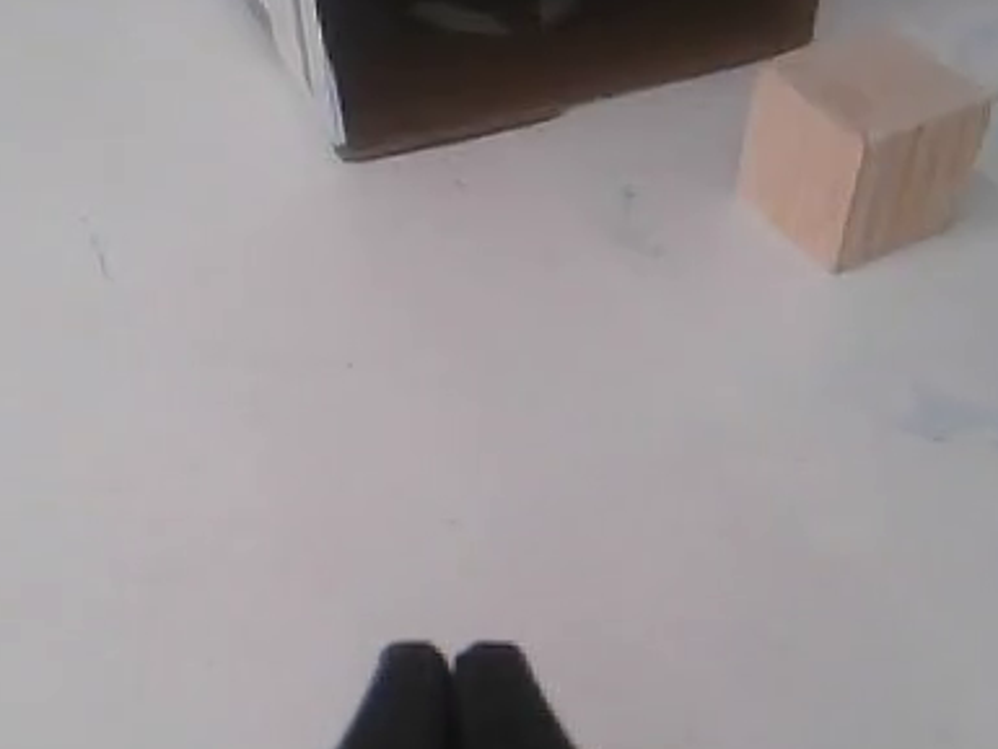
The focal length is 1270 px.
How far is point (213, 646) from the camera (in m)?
0.37
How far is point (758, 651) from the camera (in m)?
0.36
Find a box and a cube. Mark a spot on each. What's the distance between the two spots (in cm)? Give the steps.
Box: pixel (384, 11), depth ≈ 52.1 cm
Cube: pixel (861, 151), depth ≈ 45.0 cm
Offset across the image ≈ 18.4 cm
Depth offset = 52.1 − 45.0 = 7.1 cm
Distance = √(offset across the image² + depth offset²) = √(18.4² + 7.1²) = 19.7 cm
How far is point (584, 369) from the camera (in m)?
0.46
